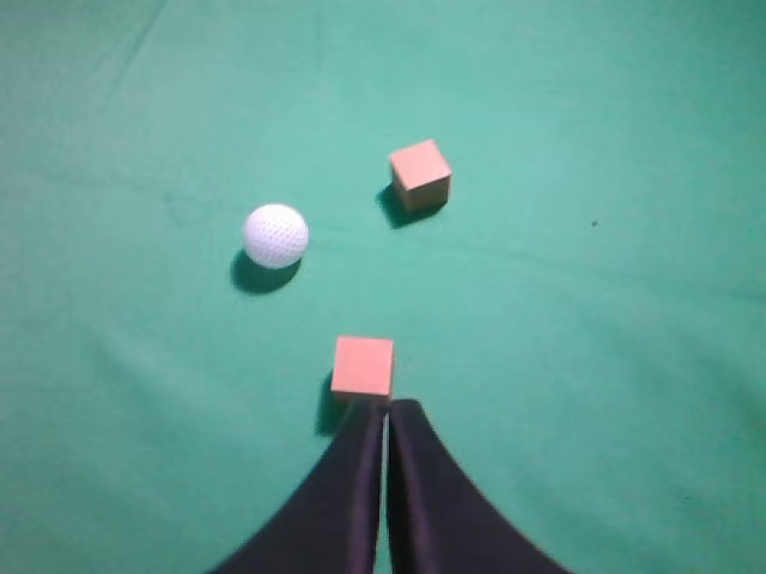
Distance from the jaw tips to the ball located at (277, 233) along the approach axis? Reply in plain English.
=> 22.3 centimeters forward.
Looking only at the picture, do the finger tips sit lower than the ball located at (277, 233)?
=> Yes.
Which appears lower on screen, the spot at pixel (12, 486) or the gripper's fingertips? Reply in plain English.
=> The spot at pixel (12, 486) is lower in the picture.
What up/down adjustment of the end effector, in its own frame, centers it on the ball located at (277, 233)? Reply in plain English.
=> The gripper should go 5.2 centimeters down.
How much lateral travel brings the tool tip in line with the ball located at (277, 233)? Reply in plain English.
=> 5.6 centimeters left, more or less.
